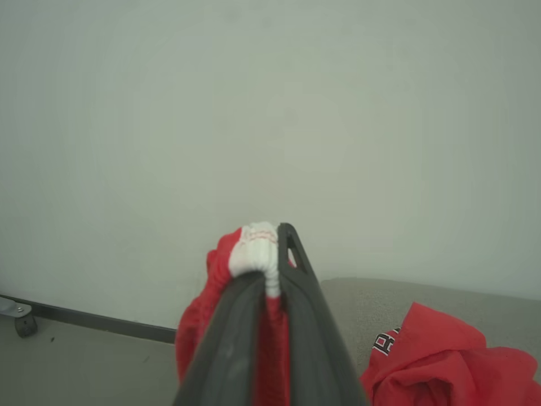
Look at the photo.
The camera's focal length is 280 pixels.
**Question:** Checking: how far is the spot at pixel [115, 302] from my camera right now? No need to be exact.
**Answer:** Approximately 70 centimetres.

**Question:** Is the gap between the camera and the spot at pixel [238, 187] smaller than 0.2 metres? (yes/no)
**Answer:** no

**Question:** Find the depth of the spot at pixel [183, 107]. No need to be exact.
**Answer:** Maybe 51 centimetres.

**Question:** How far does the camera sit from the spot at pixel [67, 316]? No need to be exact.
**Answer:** 74 centimetres, roughly.

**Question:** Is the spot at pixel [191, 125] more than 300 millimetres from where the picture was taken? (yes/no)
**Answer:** yes

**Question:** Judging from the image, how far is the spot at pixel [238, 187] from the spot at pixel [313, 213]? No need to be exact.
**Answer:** Close to 15 centimetres.

